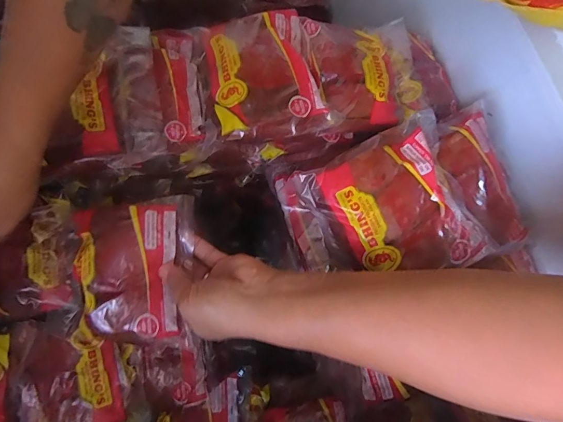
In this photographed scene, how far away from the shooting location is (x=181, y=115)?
0.350 m

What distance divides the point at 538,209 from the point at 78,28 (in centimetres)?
40.3

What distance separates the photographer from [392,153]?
329 millimetres

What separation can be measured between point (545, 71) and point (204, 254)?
0.343 meters

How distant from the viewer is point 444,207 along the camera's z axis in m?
0.320

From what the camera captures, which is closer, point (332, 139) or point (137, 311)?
point (137, 311)

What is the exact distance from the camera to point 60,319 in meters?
0.345

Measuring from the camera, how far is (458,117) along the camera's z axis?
373mm

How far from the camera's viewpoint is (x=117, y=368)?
1.179ft

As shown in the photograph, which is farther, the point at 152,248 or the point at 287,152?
the point at 287,152

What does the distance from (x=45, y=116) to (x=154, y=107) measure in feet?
0.349

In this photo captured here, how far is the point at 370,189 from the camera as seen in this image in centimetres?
31.7

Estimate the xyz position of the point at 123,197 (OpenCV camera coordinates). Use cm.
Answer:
(-18.8, -1.6, 42.8)

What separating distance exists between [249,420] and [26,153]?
1.081ft

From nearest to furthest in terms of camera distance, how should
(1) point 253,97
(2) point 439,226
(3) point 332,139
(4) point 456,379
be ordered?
(4) point 456,379, (2) point 439,226, (1) point 253,97, (3) point 332,139

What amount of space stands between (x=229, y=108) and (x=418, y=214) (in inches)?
7.48

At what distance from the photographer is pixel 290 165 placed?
400 mm

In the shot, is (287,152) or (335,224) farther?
(287,152)

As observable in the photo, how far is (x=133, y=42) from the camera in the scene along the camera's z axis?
347 millimetres

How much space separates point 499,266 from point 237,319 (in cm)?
26.7

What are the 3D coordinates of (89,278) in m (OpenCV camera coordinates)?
(-0.174, 0.061, 0.325)

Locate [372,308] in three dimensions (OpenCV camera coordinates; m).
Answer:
(0.058, 0.062, 0.243)

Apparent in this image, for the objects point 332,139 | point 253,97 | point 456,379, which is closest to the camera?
point 456,379
